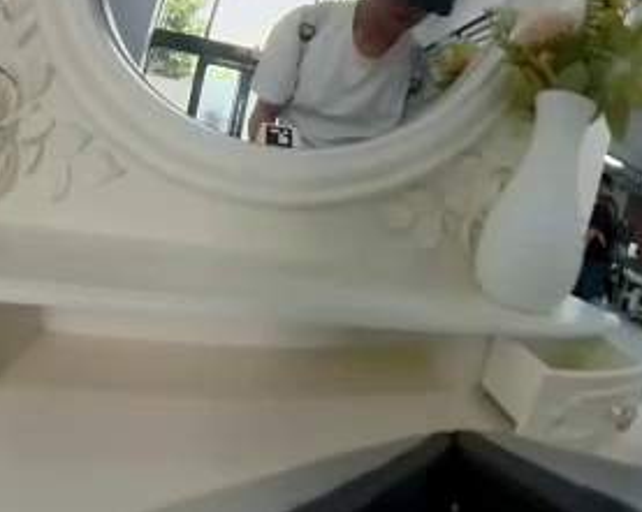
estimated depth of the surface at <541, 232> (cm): 26.3
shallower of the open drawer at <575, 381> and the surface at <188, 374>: open drawer at <575, 381>
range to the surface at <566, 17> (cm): 25.4
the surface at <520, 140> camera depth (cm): 37.3
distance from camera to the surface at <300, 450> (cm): 25.0
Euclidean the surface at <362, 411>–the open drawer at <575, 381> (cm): 19.0
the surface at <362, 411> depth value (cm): 30.0
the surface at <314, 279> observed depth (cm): 32.0
